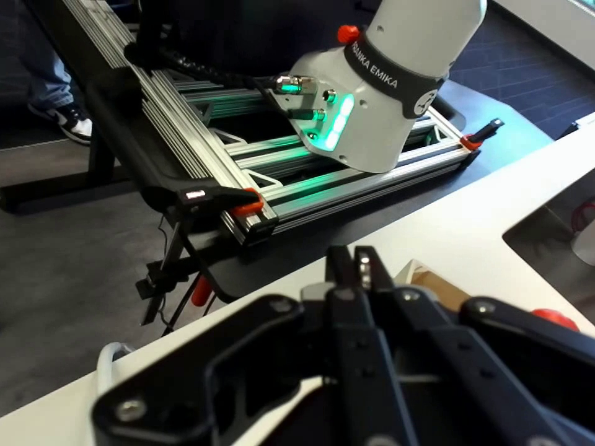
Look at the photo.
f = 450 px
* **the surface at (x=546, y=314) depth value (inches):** 19.0
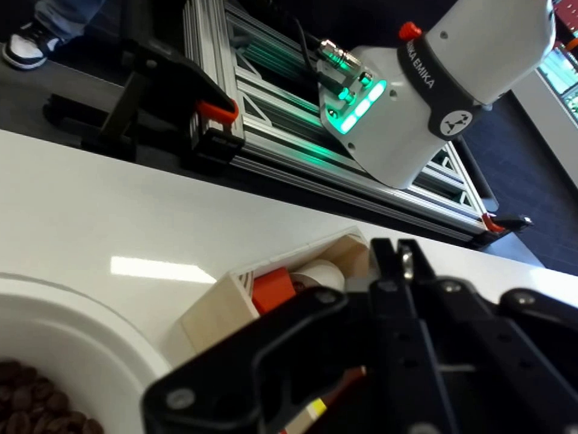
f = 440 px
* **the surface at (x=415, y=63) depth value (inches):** 18.6
